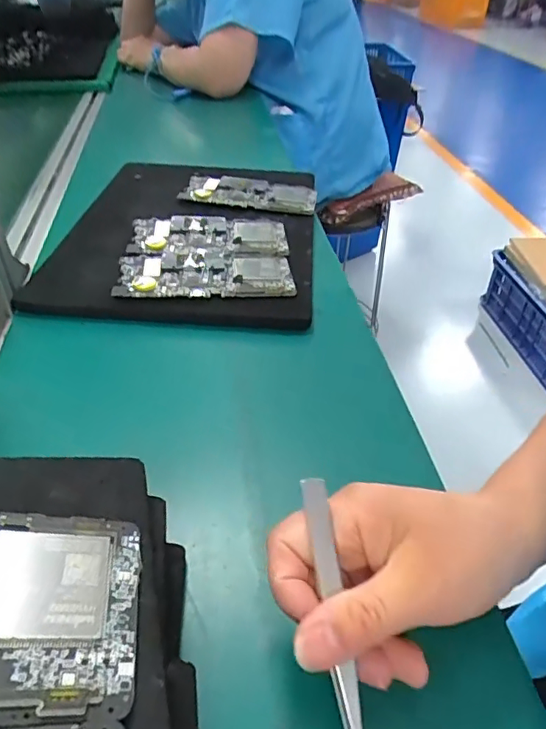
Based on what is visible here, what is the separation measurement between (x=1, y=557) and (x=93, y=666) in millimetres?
51

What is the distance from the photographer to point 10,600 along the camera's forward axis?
17.9 centimetres

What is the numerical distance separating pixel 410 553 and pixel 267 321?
25.5 centimetres

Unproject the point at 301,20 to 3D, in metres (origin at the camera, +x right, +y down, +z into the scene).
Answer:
(0.046, -0.560, 0.861)

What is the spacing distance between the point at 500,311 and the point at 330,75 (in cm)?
91.7

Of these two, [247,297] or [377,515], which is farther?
[247,297]

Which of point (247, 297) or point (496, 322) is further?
point (496, 322)

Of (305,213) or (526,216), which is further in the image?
(526,216)

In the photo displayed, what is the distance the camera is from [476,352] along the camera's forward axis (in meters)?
1.530

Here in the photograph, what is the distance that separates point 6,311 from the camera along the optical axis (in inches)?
16.68

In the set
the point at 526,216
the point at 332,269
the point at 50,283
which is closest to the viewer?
the point at 50,283

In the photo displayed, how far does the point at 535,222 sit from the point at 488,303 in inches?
29.94

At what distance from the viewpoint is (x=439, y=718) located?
0.231 m

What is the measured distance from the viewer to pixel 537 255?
1.534m

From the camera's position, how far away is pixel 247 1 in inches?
33.40

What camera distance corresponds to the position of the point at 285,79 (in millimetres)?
945

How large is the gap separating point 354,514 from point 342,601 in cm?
3.7

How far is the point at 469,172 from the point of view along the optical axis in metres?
2.233

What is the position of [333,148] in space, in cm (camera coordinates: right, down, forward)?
(12.0, -42.5, 103.9)

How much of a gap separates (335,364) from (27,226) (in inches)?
14.53

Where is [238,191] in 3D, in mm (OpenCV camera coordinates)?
(-40, -196, 598)

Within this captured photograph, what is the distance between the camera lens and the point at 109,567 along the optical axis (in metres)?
0.201

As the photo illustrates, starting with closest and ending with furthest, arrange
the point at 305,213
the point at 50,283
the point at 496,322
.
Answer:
the point at 50,283 < the point at 305,213 < the point at 496,322
